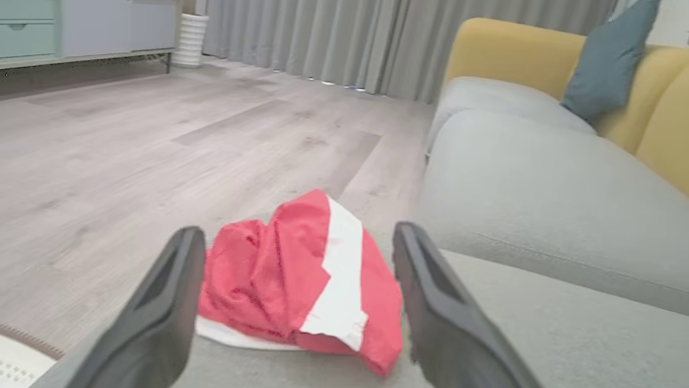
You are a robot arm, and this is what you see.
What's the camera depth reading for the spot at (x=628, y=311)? Maybe 493mm.
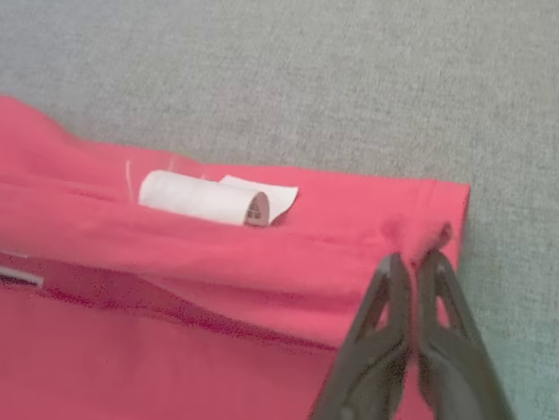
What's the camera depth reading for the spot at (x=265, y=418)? Maybe 151mm.
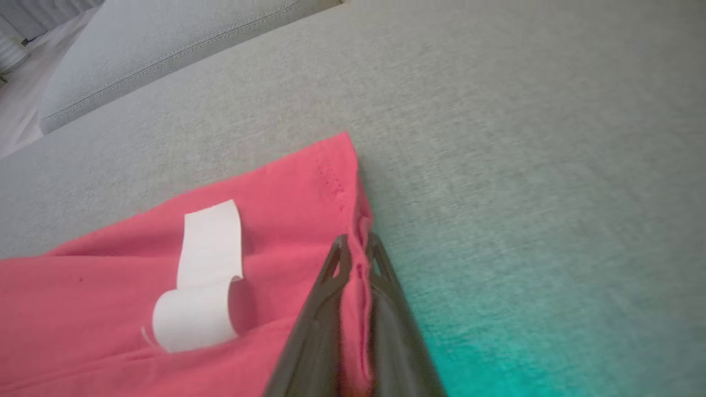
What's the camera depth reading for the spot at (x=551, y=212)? Maybe 103mm.
